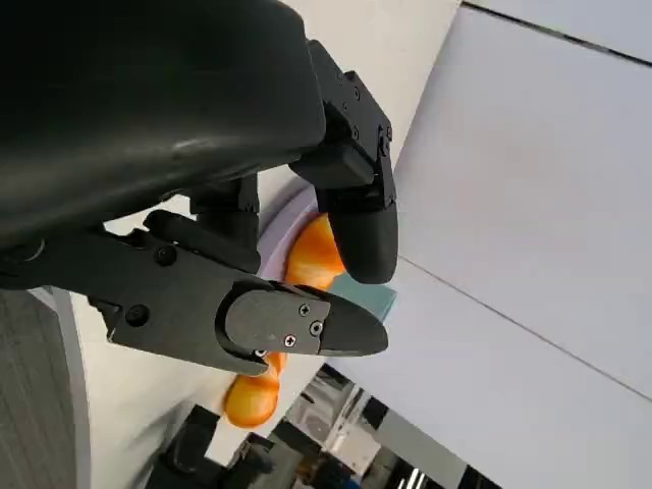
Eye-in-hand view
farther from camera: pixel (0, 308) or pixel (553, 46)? pixel (0, 308)
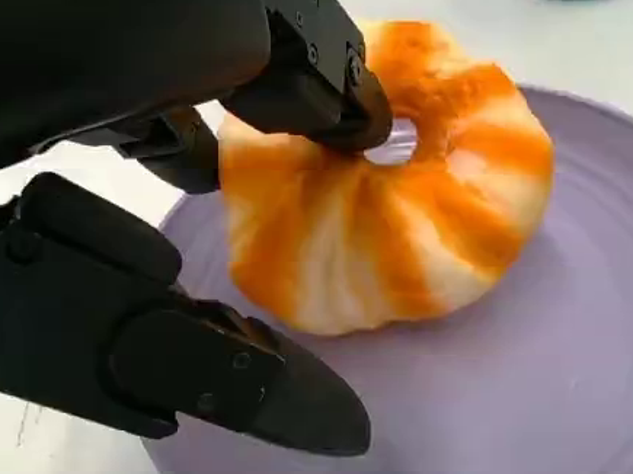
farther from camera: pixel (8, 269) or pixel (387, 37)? pixel (387, 37)
